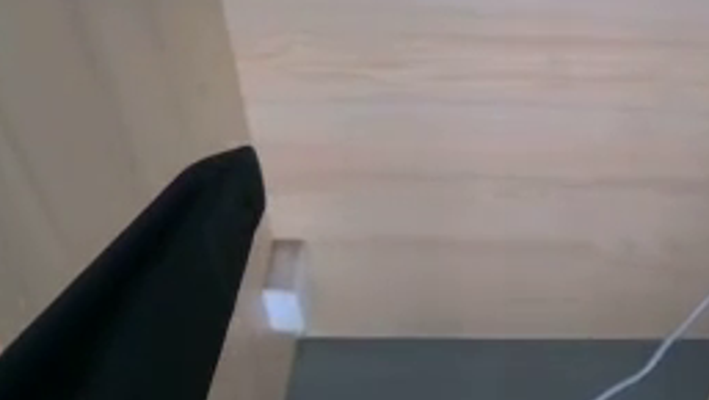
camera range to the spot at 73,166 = 61 cm
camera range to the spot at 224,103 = 93 cm
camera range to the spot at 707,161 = 99 cm
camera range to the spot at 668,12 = 86 cm
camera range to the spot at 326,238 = 115 cm
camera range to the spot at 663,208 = 106 cm
